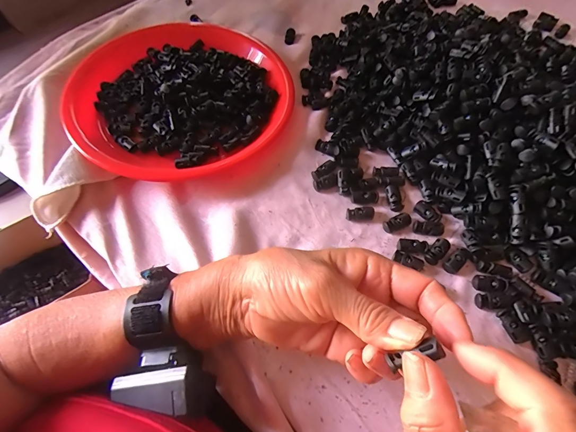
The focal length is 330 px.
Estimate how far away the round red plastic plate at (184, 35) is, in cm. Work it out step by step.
Edge pixels: (61, 99), (295, 99)
Real span ~ 29.0 cm
Span in pixels = 295 - 61 = 234 px
Distance = focal length * real span / span in pixels = 330 * 29.0 / 234 = 40.9 cm
